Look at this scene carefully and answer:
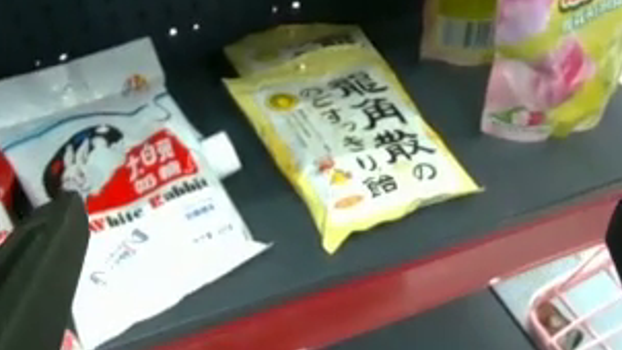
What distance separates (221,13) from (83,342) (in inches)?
13.15

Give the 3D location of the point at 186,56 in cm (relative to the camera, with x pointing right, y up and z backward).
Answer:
(-11.5, 10.6, -63.1)

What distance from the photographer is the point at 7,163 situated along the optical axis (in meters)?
0.47

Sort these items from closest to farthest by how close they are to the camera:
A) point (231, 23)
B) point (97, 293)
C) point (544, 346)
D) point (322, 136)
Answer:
point (97, 293) → point (322, 136) → point (231, 23) → point (544, 346)

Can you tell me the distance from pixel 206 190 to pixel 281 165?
2.83 inches

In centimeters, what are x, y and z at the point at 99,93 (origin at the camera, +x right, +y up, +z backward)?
(-16.0, 6.0, -51.6)

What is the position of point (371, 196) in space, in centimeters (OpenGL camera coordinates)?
(4.2, -1.7, -48.4)

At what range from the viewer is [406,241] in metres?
0.48

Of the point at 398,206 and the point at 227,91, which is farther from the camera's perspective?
the point at 227,91

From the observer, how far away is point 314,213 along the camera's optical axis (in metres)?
0.48

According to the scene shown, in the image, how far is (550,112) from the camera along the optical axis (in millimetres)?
552

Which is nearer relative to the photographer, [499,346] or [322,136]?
[322,136]

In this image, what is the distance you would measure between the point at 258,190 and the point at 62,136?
144 millimetres

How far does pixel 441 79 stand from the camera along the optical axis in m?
0.62

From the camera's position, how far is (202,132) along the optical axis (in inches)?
21.66

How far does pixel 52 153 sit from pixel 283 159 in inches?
6.46

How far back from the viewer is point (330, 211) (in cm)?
47.4

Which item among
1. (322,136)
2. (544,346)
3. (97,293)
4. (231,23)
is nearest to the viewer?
(97,293)

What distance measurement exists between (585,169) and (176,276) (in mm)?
334

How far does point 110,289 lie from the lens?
42.1 centimetres

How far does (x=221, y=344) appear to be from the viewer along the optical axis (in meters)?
0.43

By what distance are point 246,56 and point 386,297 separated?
0.26 metres

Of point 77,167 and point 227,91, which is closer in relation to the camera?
point 77,167
